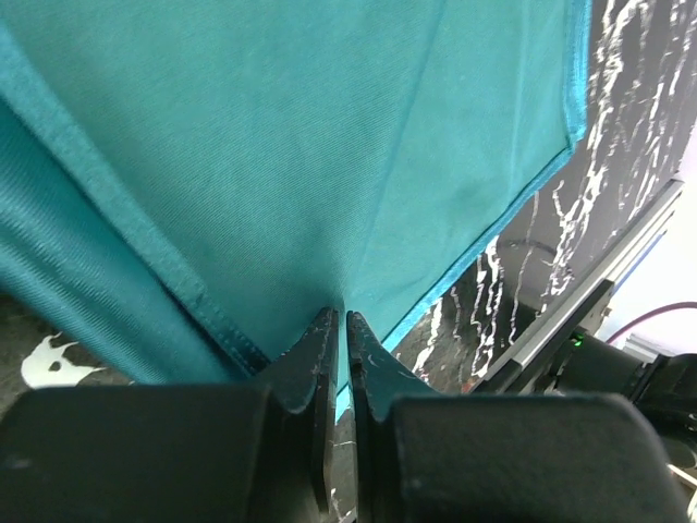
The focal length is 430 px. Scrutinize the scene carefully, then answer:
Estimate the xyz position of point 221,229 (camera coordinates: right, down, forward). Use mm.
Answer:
(-35, -10, 115)

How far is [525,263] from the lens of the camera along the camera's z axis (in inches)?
11.09

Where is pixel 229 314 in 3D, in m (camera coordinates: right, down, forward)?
(-0.036, 0.015, 0.128)

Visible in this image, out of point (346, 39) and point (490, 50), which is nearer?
point (346, 39)

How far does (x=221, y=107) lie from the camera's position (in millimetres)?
102

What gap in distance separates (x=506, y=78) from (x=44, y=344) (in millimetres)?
187

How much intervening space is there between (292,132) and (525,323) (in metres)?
0.274

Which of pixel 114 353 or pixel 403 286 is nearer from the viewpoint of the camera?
pixel 114 353

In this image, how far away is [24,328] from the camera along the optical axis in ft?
0.312

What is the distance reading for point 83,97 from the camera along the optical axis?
0.273 ft

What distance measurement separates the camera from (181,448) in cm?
3.0

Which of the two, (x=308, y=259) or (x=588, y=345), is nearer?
(x=308, y=259)

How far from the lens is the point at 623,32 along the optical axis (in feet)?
0.802

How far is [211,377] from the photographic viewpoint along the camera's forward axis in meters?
0.129

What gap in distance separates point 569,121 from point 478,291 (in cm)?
10.5

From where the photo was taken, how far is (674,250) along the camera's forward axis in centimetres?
59.6

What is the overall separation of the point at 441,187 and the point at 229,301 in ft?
0.327

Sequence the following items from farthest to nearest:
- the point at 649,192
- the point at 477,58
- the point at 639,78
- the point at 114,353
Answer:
the point at 649,192 > the point at 639,78 > the point at 477,58 > the point at 114,353

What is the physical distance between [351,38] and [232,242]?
0.066m

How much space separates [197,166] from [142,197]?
0.015 m

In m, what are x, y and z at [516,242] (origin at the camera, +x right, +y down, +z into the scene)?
(0.102, -0.014, 0.259)

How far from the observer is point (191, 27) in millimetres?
91

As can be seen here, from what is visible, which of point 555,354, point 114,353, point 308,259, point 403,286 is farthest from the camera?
point 555,354
